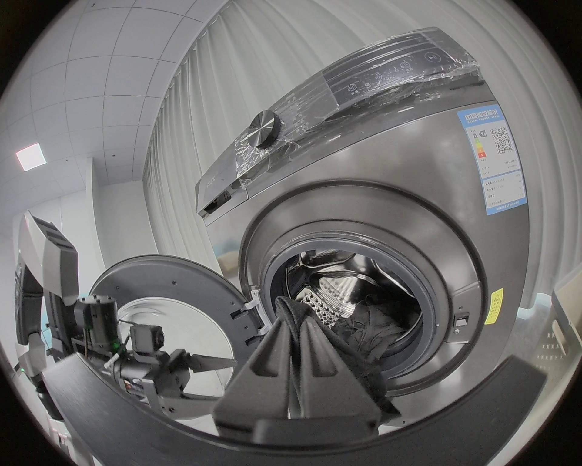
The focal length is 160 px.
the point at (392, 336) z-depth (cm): 26.8
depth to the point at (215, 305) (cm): 29.8
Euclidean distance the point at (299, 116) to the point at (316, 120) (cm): 3.0
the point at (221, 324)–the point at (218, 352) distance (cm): 6.6
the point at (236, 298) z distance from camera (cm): 32.1
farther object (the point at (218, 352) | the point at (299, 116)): point at (218, 352)
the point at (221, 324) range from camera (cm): 29.7
